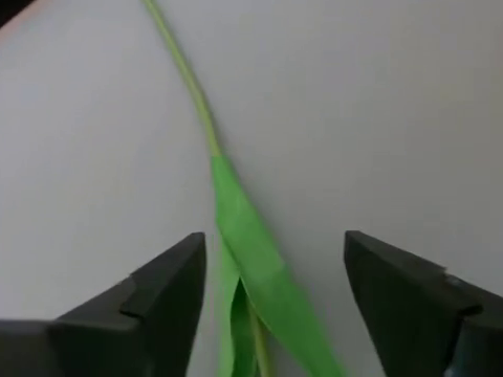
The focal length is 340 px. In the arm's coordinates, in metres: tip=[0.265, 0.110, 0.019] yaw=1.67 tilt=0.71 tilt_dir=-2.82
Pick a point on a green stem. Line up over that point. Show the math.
Green stem: pixel (195, 90)
Where the gripper would land: (279, 262)
Error right in the picture ≈ -0.040 m
Error up in the picture ≈ 0.087 m
Picture right, in the arm's axes = (cos(yaw), sin(yaw)) = (cos(1.67), sin(1.67)) = (-0.099, 0.995)
Picture up, in the arm's axes = (-sin(yaw), cos(yaw)) = (-0.995, -0.099)
Move = error right × picture right + error up × picture up = -0.040 × (-0.099, 0.995) + 0.087 × (-0.995, -0.099) = (-0.083, -0.048) m
Target = tip + move = (0.265, 0.110) + (-0.083, -0.048) = (0.182, 0.062) m
Distance to move = √((-0.083)² + (-0.048)²) = 0.096 m
Lined up before moving (within 0.02 m)? 0.096 ≥ 0.02, so no
